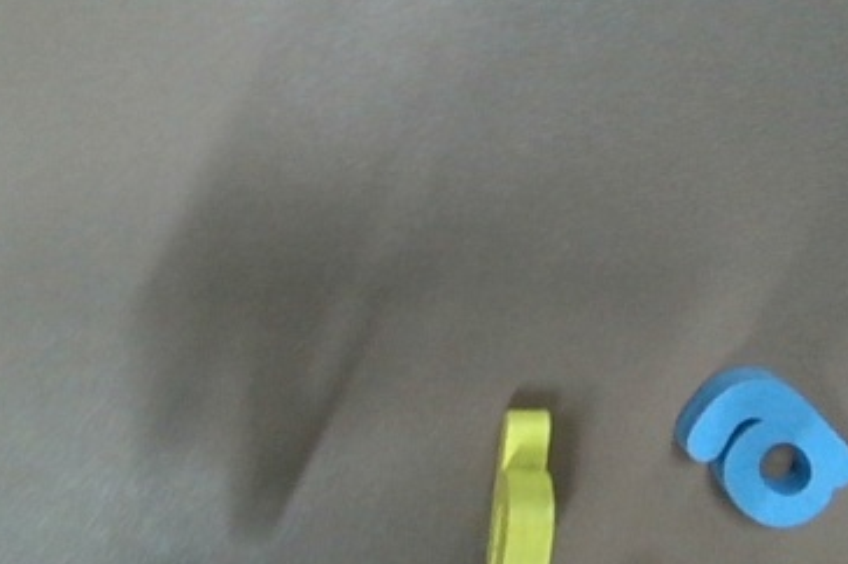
The blue letter at (769, 448) — how long is it, in cm?
Answer:
3.5
How wide does the hand have to open to take the blue letter at (769, 448), in cm?
Answer:
2.4
What's the depth of the blue letter at (769, 448) in this frame, in cm?
Answer:
18.1
how far away is the yellow letter at (525, 511) from the camera in this shot
I need it in cm.
Answer:
15.8
